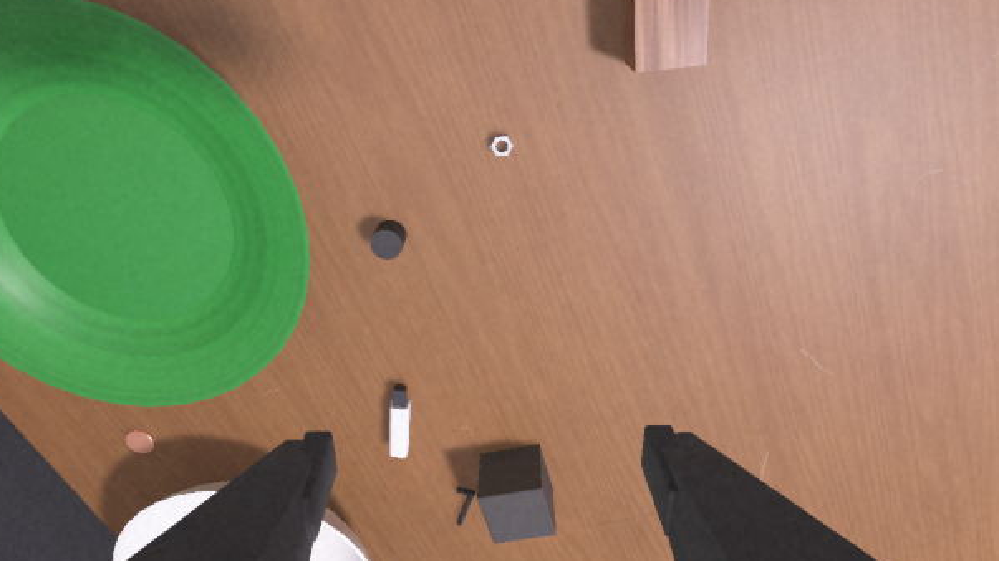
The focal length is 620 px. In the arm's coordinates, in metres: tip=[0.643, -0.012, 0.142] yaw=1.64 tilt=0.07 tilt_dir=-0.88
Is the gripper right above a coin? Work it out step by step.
Coin: pixel (139, 441)
Where the gripper would land: (505, 155)
Gap right in the image ~ -0.246 m
Gap up in the image ~ -0.194 m
Image right, in the arm's axes = (cos(yaw), sin(yaw)) = (cos(1.64), sin(1.64)) = (-0.069, 0.998)
Image up, in the arm's axes = (-sin(yaw), cos(yaw)) = (-0.998, -0.069)
Move = gap right * image right + gap up * image up = -0.246 * (-0.069, 0.998) + (-0.194) * (-0.998, -0.069) = (0.211, -0.232) m
Target = tip + move = (0.643, -0.012) + (0.211, -0.232) = (0.854, -0.244) m
Distance to move = sqrt(0.211**2 + (-0.232)**2) = 0.314 m
Lined up (within 0.02 m)? 0.314 >= 0.02, so no
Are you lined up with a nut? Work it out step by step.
Nut: pixel (501, 138)
Where the gripper would land: (505, 155)
Gap right in the image ~ -0.001 m
Gap up in the image ~ 0.010 m
Image right, in the arm's axes = (cos(yaw), sin(yaw)) = (cos(1.64), sin(1.64)) = (-0.069, 0.998)
Image up, in the arm's axes = (-sin(yaw), cos(yaw)) = (-0.998, -0.069)
Move = gap right * image right + gap up * image up = -0.001 * (-0.069, 0.998) + 0.010 * (-0.998, -0.069) = (-0.010, -0.002) m
Target = tip + move = (0.643, -0.012) + (-0.010, -0.002) = (0.633, -0.014) m
Distance to move = sqrt((-0.010)**2 + (-0.002)**2) = 0.010 m
Lined up (within 0.02 m)? 0.010 < 0.02, so yes
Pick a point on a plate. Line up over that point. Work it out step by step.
Plate: pixel (113, 206)
Where the gripper would land: (505, 155)
Gap right in the image ~ -0.213 m
Gap up in the image ~ -0.026 m
Image right, in the arm's axes = (cos(yaw), sin(yaw)) = (cos(1.64), sin(1.64)) = (-0.069, 0.998)
Image up, in the arm's axes = (-sin(yaw), cos(yaw)) = (-0.998, -0.069)
Move = gap right * image right + gap up * image up = -0.213 * (-0.069, 0.998) + (-0.026) * (-0.998, -0.069) = (0.041, -0.211) m
Target = tip + move = (0.643, -0.012) + (0.041, -0.211) = (0.684, -0.223) m
Distance to move = sqrt(0.041**2 + (-0.211)**2) = 0.215 m
Lined up already (within 0.02 m)? 0.215 >= 0.02, so no
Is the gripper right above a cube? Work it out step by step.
Cube: pixel (666, 28)
Where the gripper would land: (505, 155)
Gap right in the image ~ 0.068 m
Gap up in the image ~ 0.062 m
Image right, in the arm's axes = (cos(yaw), sin(yaw)) = (cos(1.64), sin(1.64)) = (-0.069, 0.998)
Image up, in the arm's axes = (-sin(yaw), cos(yaw)) = (-0.998, -0.069)
Move = gap right * image right + gap up * image up = 0.068 * (-0.069, 0.998) + 0.062 * (-0.998, -0.069) = (-0.067, 0.064) m
Target = tip + move = (0.643, -0.012) + (-0.067, 0.064) = (0.576, 0.052) m
Distance to move = sqrt((-0.067)**2 + 0.064**2) = 0.093 m
Lined up (within 0.02 m)? 0.093 >= 0.02, so no
